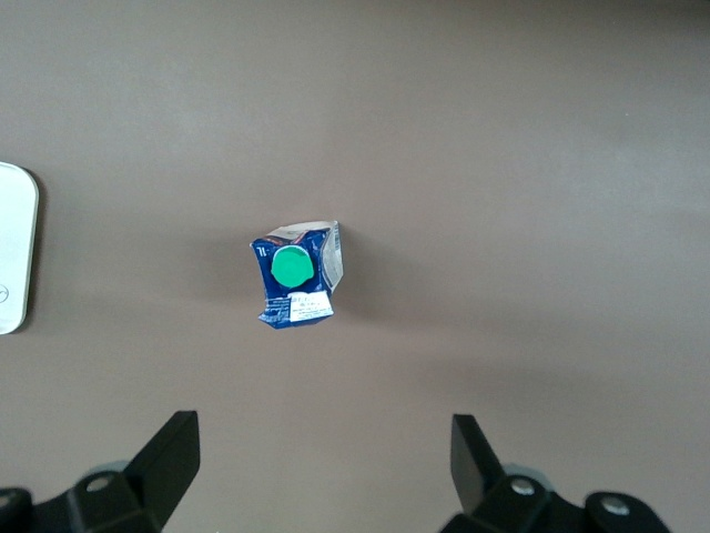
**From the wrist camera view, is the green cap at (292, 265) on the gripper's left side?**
Yes

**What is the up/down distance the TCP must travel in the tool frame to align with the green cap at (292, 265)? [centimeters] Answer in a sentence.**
Measured in the wrist cam image, the green cap at (292, 265)'s vertical distance from the end effector's aim line is 4.0 cm up.

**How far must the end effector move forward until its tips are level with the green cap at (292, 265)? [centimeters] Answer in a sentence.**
The remaining forward travel before the fingers are even with the green cap at (292, 265) is 19.2 cm.

